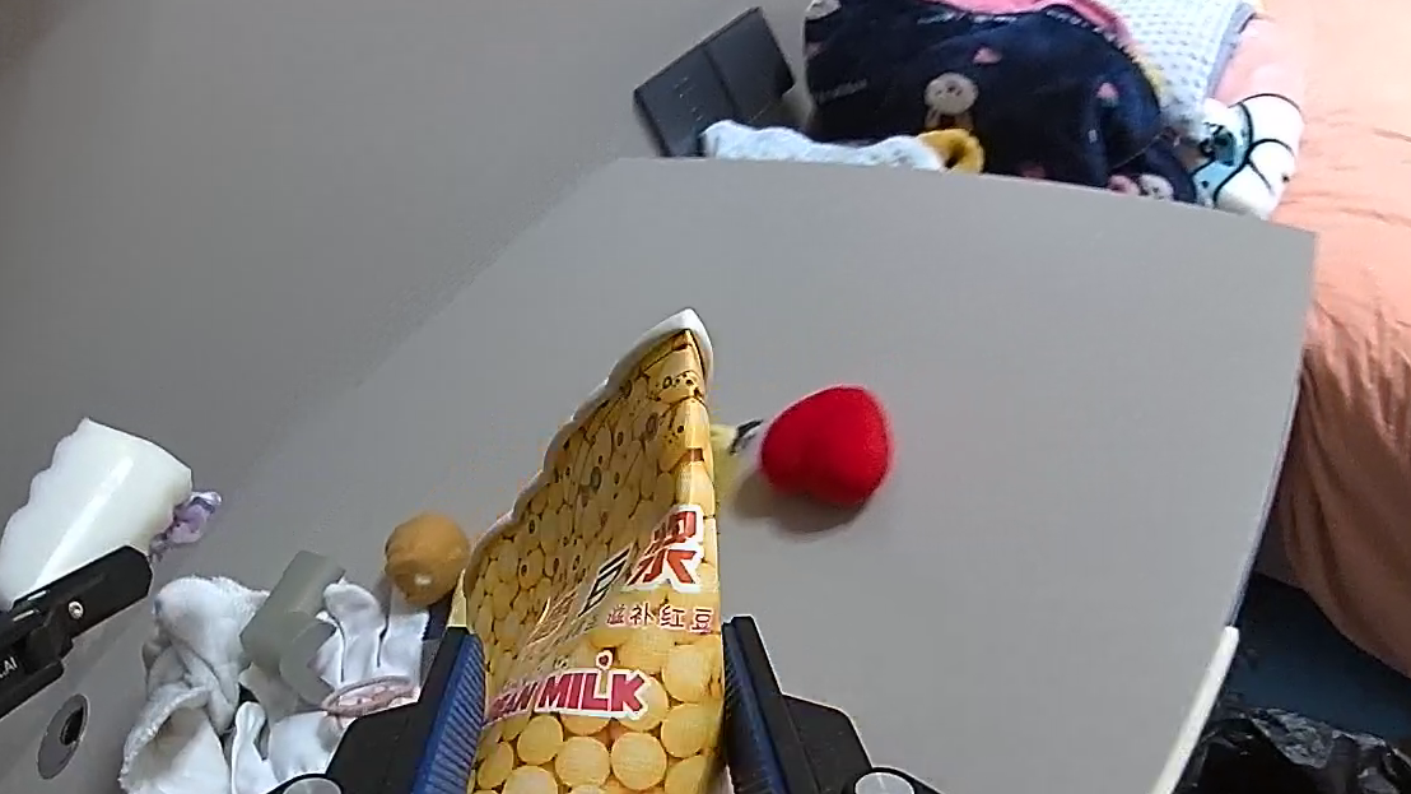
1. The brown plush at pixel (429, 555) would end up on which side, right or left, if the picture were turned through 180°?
right
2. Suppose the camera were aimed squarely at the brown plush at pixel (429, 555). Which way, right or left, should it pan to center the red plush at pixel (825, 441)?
right
